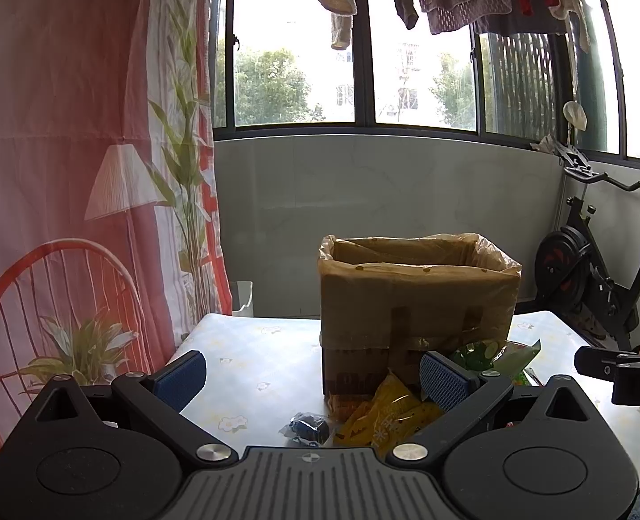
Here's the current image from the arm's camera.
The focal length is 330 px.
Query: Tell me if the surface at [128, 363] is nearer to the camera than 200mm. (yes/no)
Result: No
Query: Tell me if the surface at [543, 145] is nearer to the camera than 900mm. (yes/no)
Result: No
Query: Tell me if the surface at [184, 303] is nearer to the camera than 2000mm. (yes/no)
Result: Yes
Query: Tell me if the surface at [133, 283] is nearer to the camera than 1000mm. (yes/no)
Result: Yes
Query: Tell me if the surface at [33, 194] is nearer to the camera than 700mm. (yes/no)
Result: Yes
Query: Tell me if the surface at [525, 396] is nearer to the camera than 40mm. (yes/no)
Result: No
